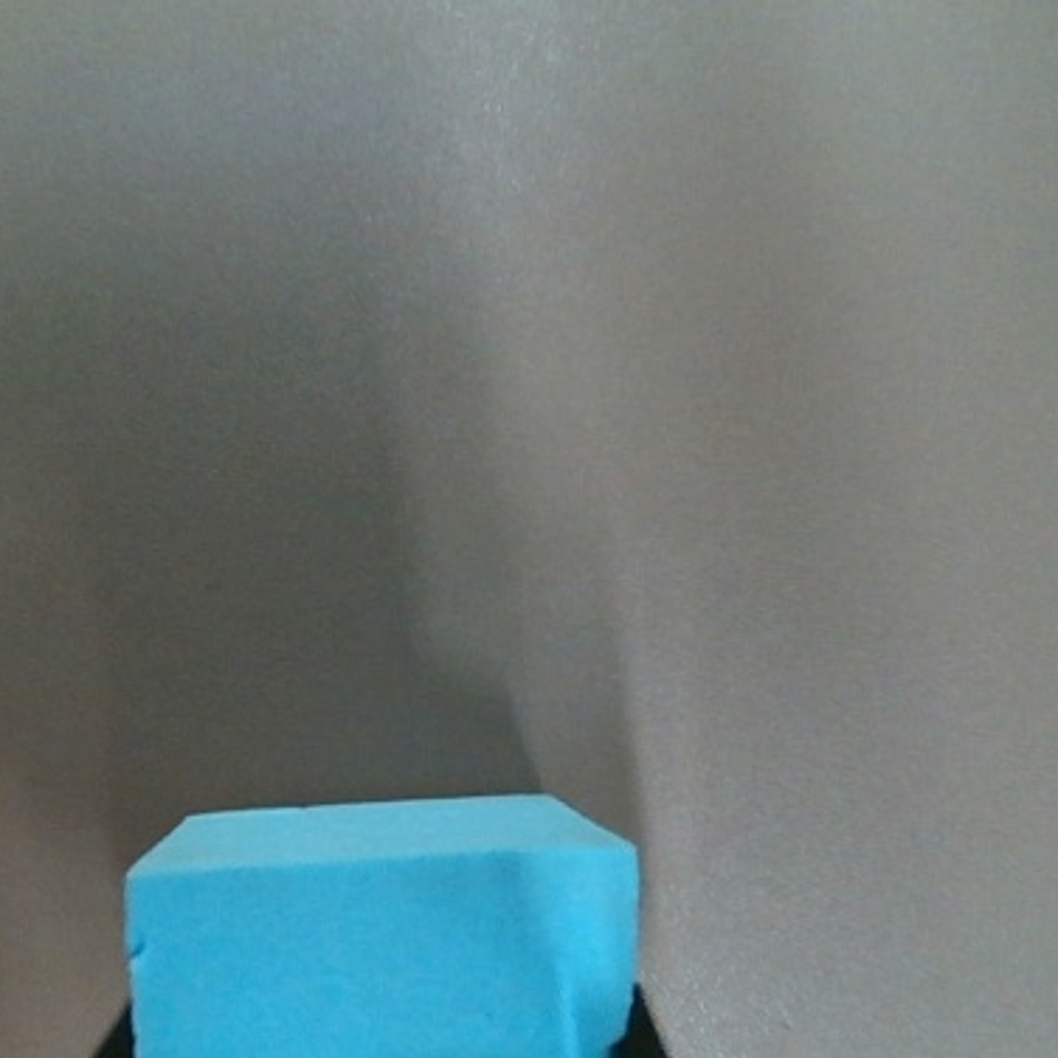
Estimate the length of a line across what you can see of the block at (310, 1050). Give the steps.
Real size ~ 5.5 cm
Edge pixels: (136, 1050), (606, 1050)
Apparent size = 606 - 136 = 470 px
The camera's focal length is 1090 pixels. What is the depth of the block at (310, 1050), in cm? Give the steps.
Distance = focal length * real size / apparent size = 1090 * 5.5 / 470 = 12.8 cm
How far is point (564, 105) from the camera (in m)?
0.207
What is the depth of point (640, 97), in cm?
20.7
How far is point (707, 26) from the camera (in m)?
0.208
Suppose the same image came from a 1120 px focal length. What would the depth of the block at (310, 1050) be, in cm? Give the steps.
Distance = focal length * real size / apparent size = 1120 * 5.5 / 470 = 13.1 cm
